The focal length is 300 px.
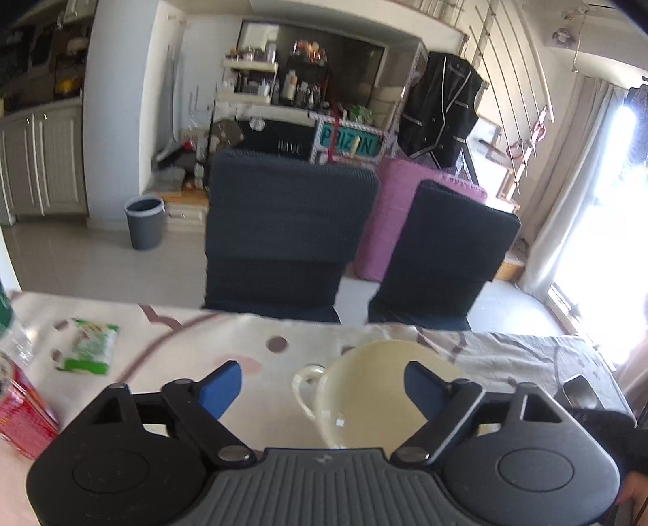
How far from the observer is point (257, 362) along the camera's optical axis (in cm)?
32.6

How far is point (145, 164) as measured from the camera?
5.106ft

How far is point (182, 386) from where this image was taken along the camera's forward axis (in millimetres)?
92

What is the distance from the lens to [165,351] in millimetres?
301

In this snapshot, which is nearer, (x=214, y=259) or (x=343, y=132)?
(x=214, y=259)

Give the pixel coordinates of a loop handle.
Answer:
[306,391]

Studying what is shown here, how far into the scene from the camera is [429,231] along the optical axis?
842 mm

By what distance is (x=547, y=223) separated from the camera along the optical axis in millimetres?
2152

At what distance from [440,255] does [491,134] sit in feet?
4.550

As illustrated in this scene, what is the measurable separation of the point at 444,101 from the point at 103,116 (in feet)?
6.571

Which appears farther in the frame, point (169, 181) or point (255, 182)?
point (169, 181)

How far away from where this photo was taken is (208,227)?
25.53 inches

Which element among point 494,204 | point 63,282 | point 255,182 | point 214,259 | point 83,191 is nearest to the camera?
point 255,182

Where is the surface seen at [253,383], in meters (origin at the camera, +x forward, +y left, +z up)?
(0.304, 0.073, -0.093)

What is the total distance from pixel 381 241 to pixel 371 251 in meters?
0.086

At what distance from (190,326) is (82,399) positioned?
160mm

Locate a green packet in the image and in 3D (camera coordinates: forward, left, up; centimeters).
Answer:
(91, 346), at (26.7, 26.3, -5.8)

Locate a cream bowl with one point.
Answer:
(377,389)

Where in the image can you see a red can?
(20,409)

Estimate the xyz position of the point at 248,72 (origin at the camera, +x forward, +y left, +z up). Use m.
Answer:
(1.366, 0.432, 1.298)

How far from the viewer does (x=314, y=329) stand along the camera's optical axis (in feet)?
1.265
